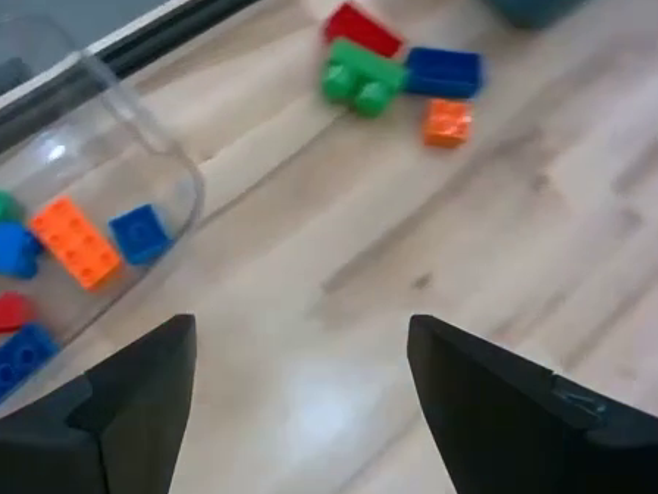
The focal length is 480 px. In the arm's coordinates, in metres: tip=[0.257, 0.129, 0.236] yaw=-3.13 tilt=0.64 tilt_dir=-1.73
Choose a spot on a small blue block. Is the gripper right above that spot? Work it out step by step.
Small blue block: at (13, 362)
Where the gripper would land: (234, 371)
Offset right in the image ≈ -0.143 m
Offset up in the image ≈ 0.004 m
Image right, in the arm's axes = (cos(yaw), sin(yaw)) = (cos(-3.13), sin(-3.13)) = (-1.000, -0.012)
Image up, in the arm's axes = (-sin(yaw), cos(yaw)) = (0.012, -1.000)
Move = offset right * image right + offset up * image up = -0.143 * (-1.000, -0.012) + 0.004 * (0.012, -1.000) = (0.143, -0.002) m
Goal = tip + move = (0.257, 0.129) + (0.143, -0.002) = (0.400, 0.127) m
Length of the move = sqrt(0.143^2 + (-0.002)^2) = 0.143 m
Lined up (within 0.02 m)? 0.143 >= 0.02, so no
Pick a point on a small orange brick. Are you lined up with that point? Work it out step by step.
Small orange brick: at (448, 122)
Where the gripper would land: (234, 371)
Offset right in the image ≈ 0.170 m
Offset up in the image ≈ 0.197 m
Image right, in the arm's axes = (cos(yaw), sin(yaw)) = (cos(-3.13), sin(-3.13)) = (-1.000, -0.012)
Image up, in the arm's axes = (-sin(yaw), cos(yaw)) = (0.012, -1.000)
Move = offset right * image right + offset up * image up = 0.170 * (-1.000, -0.012) + 0.197 * (0.012, -1.000) = (-0.168, -0.199) m
Goal = tip + move = (0.257, 0.129) + (-0.168, -0.199) = (0.089, -0.070) m
Length of the move = sqrt((-0.168)^2 + (-0.199)^2) = 0.260 m
Lined up (within 0.02 m)? 0.260 >= 0.02, so no
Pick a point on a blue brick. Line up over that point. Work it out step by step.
Blue brick: at (444, 71)
Where the gripper would land: (234, 371)
Offset right in the image ≈ 0.170 m
Offset up in the image ≈ 0.243 m
Image right, in the arm's axes = (cos(yaw), sin(yaw)) = (cos(-3.13), sin(-3.13)) = (-1.000, -0.012)
Image up, in the arm's axes = (-sin(yaw), cos(yaw)) = (0.012, -1.000)
Move = offset right * image right + offset up * image up = 0.170 * (-1.000, -0.012) + 0.243 * (0.012, -1.000) = (-0.167, -0.245) m
Goal = tip + move = (0.257, 0.129) + (-0.167, -0.245) = (0.090, -0.116) m
Length of the move = sqrt((-0.167)^2 + (-0.245)^2) = 0.297 m
Already lined up (within 0.02 m)? 0.297 >= 0.02, so no
